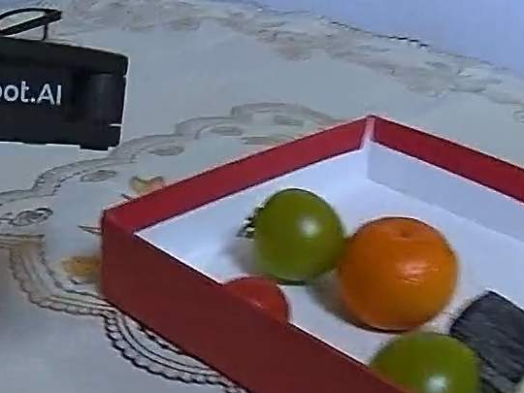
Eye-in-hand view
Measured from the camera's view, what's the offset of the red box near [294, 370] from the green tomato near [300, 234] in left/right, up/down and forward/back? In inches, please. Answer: left by 0.4 / down by 1.8 / back by 2.4
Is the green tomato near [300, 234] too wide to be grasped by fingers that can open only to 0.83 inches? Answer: yes
